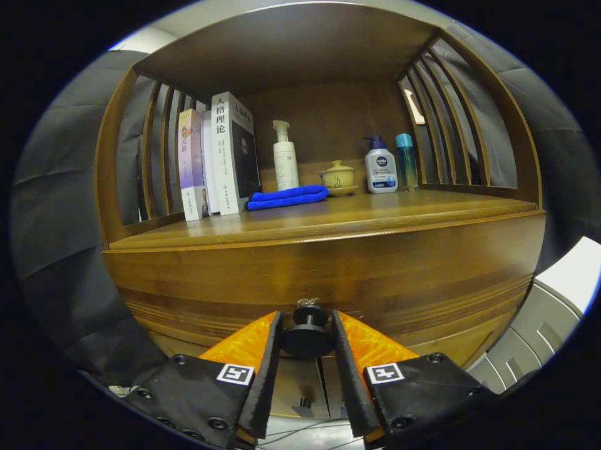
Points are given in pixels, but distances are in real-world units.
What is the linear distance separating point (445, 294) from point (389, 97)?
1.798ft

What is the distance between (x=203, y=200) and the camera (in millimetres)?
336

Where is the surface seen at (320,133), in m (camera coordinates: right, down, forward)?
(0.047, -0.258, 0.454)

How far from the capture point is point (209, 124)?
0.315 meters

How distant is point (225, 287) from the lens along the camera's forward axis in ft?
0.484

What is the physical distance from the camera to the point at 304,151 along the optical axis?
468 millimetres

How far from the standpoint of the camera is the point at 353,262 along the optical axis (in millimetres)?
129

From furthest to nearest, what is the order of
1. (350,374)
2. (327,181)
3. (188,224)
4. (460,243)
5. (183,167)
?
(327,181) > (183,167) > (188,224) > (460,243) > (350,374)

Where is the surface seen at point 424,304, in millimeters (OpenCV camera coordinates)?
(99, 73, 131)

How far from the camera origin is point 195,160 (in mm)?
314

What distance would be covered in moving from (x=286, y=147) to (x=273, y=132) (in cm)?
13.3

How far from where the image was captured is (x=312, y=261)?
0.132 m

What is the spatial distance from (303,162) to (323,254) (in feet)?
1.297

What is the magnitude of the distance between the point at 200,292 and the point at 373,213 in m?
0.164

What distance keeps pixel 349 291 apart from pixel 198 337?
0.551 feet

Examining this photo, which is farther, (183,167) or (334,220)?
(183,167)

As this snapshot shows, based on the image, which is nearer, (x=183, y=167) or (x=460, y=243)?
(x=460, y=243)

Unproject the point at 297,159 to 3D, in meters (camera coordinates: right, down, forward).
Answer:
(-0.009, -0.184, 0.474)

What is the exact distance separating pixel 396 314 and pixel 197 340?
0.200 m

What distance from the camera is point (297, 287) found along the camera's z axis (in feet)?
0.452

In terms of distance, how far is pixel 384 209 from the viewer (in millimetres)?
169

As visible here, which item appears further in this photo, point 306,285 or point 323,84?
point 323,84

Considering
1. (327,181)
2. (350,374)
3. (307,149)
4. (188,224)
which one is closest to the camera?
(350,374)
